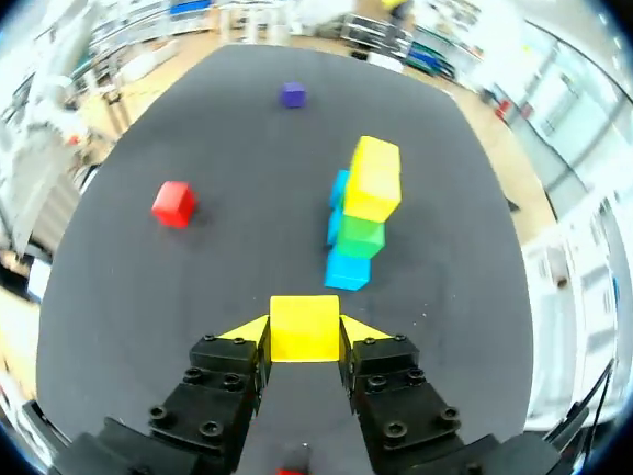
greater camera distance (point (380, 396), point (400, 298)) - point (400, 298)
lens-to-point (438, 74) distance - 282 cm
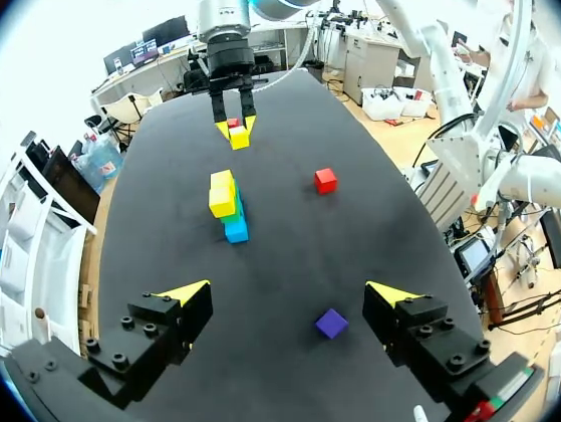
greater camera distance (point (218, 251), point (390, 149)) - point (390, 149)
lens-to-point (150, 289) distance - 30 cm
